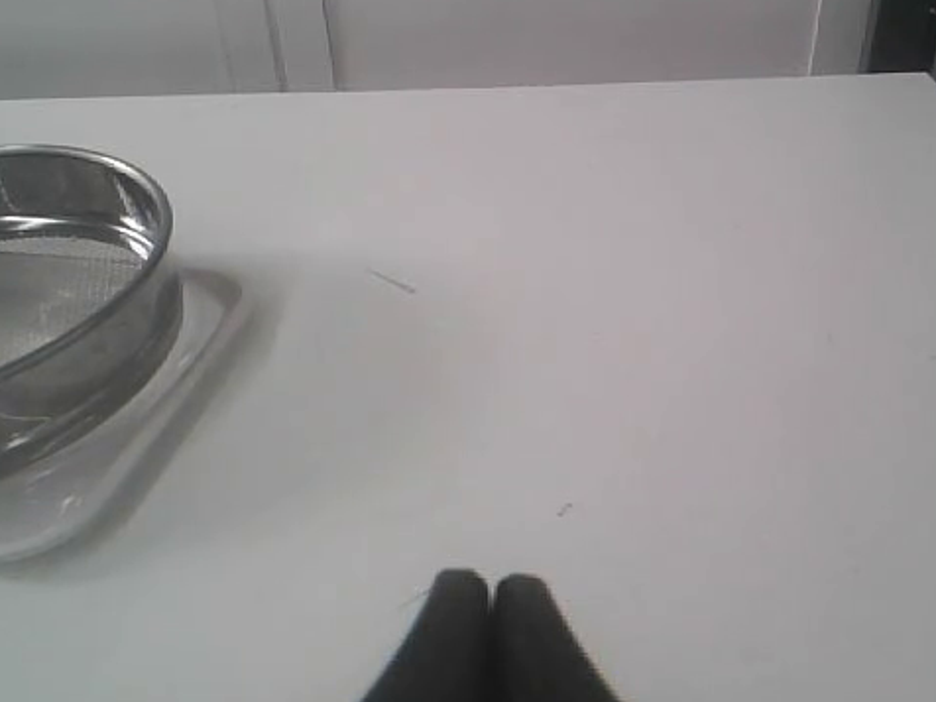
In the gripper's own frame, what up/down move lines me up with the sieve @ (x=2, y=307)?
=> 5.7 cm down.
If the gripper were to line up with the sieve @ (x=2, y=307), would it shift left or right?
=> Left.
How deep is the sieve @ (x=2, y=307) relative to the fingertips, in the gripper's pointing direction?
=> Around 35.1 cm.
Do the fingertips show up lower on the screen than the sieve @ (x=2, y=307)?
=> Yes.
